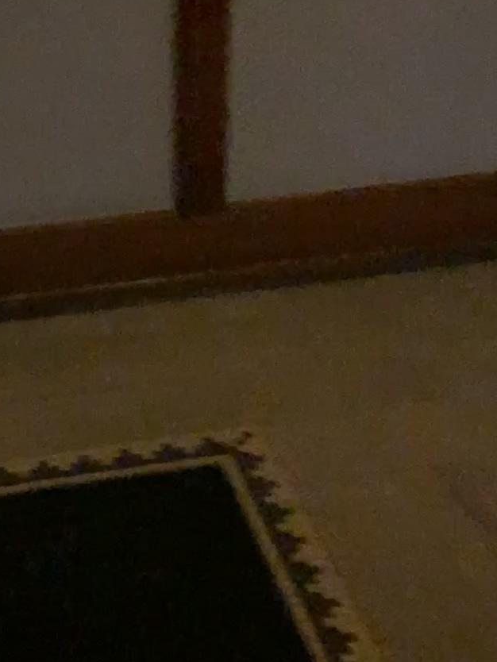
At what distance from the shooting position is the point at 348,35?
2.77 m

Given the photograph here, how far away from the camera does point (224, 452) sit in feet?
7.98

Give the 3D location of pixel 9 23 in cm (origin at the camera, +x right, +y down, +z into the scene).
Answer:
(-48, -63, 254)

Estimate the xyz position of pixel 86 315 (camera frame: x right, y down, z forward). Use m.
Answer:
(-0.36, -0.04, 2.85)

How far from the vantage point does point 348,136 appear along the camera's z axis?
2.90 meters

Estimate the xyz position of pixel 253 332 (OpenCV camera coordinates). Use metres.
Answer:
(0.01, 0.00, 2.81)

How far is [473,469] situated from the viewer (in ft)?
7.93

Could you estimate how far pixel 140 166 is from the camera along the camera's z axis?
9.14 ft

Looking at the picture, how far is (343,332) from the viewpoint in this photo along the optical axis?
2821 mm

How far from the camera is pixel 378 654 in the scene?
201cm

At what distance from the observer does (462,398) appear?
103 inches

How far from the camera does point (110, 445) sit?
7.99ft
